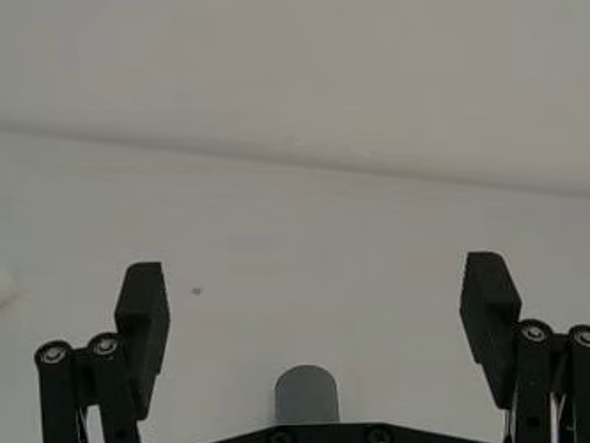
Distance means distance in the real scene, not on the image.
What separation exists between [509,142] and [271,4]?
0.596ft

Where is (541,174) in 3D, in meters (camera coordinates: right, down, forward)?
(0.168, -0.032, 0.476)

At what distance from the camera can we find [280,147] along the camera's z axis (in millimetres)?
497

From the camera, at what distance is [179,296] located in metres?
0.37

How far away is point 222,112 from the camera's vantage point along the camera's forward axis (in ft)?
1.60

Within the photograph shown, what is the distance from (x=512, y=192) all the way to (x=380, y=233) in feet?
0.35

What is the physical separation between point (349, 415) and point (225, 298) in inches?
3.75

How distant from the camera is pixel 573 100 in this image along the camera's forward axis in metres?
0.44

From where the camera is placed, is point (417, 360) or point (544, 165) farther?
point (544, 165)

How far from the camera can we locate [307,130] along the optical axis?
48.6 centimetres

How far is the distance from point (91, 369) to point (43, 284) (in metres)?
0.24

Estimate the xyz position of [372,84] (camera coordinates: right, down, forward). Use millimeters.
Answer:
(51, -91, 456)

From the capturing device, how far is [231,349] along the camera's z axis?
343mm

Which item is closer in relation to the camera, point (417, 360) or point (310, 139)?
point (417, 360)

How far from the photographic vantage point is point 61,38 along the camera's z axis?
1.564 feet

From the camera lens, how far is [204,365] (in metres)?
0.34

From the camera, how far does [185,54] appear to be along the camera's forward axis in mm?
467

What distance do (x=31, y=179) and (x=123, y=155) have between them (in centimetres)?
6.5

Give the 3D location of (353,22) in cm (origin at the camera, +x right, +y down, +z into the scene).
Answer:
(3.7, -12.5, 43.3)

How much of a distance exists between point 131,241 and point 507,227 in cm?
23.0
